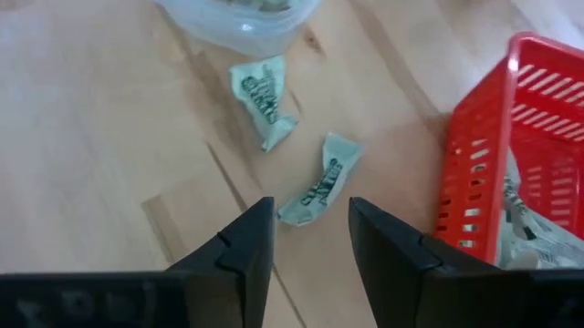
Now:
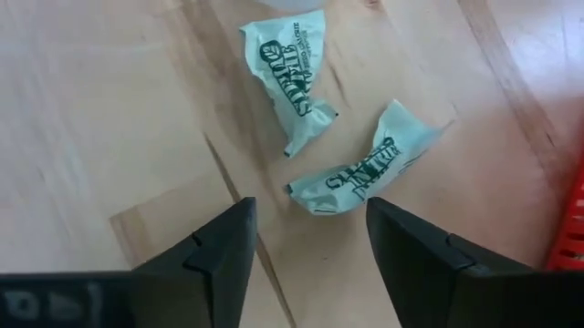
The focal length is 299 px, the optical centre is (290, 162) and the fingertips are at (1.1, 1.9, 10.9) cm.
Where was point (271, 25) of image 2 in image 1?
[248, 67]
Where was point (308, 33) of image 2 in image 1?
[273, 70]
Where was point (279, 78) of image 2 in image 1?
[255, 100]
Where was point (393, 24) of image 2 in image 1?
[332, 63]
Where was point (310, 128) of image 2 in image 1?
[278, 131]
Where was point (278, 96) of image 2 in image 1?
[255, 112]
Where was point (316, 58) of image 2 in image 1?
[279, 86]
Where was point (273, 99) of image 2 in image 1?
[252, 115]
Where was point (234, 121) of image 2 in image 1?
[226, 132]
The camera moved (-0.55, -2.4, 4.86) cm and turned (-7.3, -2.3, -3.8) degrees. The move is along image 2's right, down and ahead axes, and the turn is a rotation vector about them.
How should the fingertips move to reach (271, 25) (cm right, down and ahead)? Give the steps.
Same point in image 1: (248, 67)
Lens distortion: small
Without the rotation = (248, 67) rotated by (7.3, 2.3, 3.8) degrees = (266, 21)
Shift in x = 266 - 271 = -5 px, too small to triangulate
Depth ~ 10.6 cm
Right of the camera = (x - centre x) * depth / focal length = (271 - 290) * 10.6 / 299 = -0.7 cm
Down from the camera = (y - centre y) * depth / focal length = (25 - 162) * 10.6 / 299 = -4.9 cm
From the fingertips = (right, down, depth) - fingertips = (-0.7, -4.9, 10.6) - (1.1, 1.9, 10.9) = (-1.8, -6.8, -0.3) cm
Would closing now pinch that exact spot? no
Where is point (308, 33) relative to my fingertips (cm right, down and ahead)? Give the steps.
Same point in image 1: (273, 70)
Lens distortion: small
Without the rotation = (273, 70) rotated by (7.3, 2.3, 3.8) degrees = (292, 26)
Shift in x = 292 - 308 = -16 px
Pixels from centre = 292 - 290 = 2 px
Depth = (focal length * move right - pixels from centre * move ahead) / shift = (299 * (-0.55) - 2 * 4.86) / (-16) = (-164.45 - 9.72) / (-16) = -174.17 / (-16) = 10.9 cm
Right of the camera = (x - centre x) * depth / focal length = (308 - 290) * 10.9 / 299 = 0.7 cm
Down from the camera = (y - centre y) * depth / focal length = (33 - 162) * 10.9 / 299 = -4.7 cm
From the fingertips = (right, down, depth) - fingertips = (0.7, -4.7, 10.9) - (1.1, 1.9, 10.9) = (-0.4, -6.6, 0.0) cm
Would closing now pinch that exact spot? no
